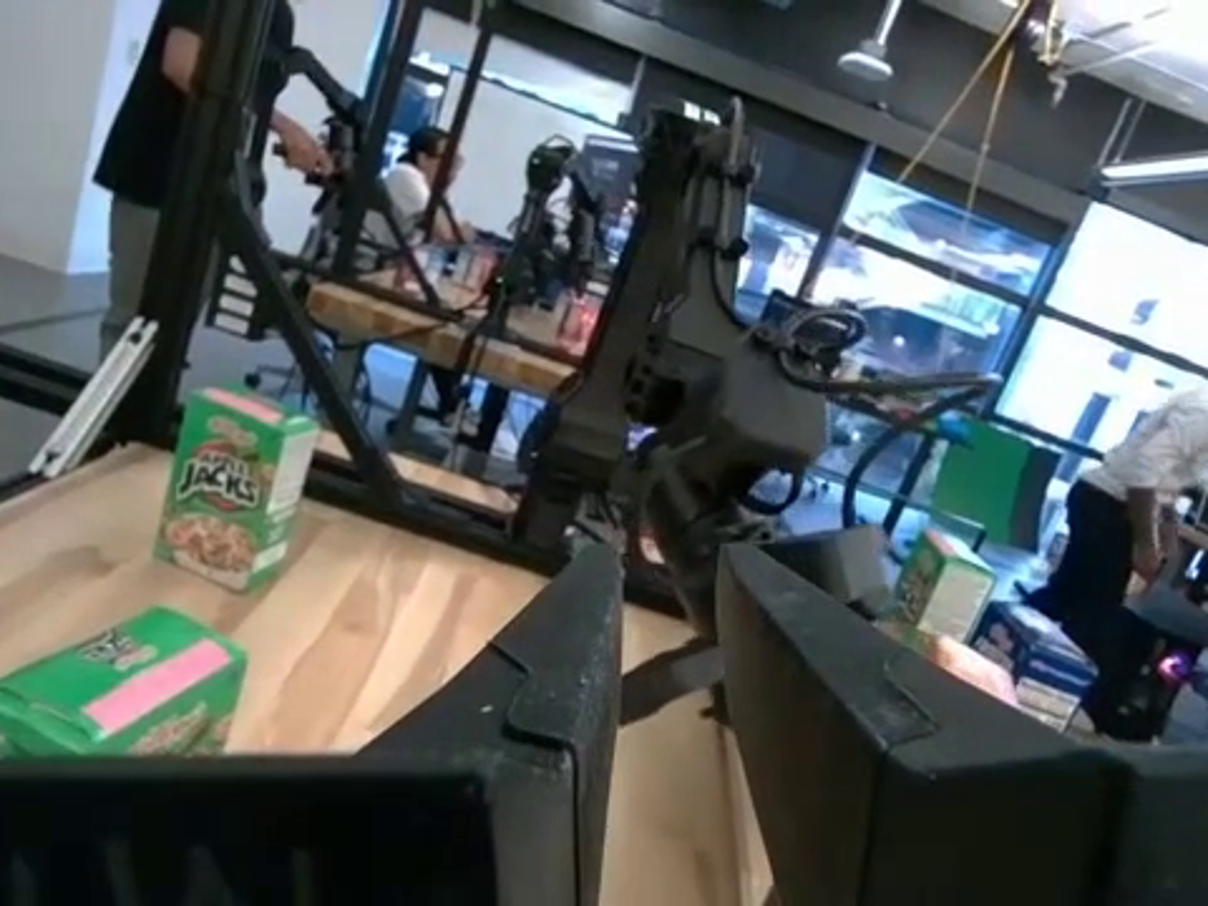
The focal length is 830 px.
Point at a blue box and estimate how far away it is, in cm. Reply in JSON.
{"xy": [1020, 637], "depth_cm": 50.1}
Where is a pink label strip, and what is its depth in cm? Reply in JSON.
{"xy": [164, 680], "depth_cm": 26.3}
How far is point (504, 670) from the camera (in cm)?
7.1
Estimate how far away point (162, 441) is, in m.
0.709
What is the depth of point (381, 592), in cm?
61.6
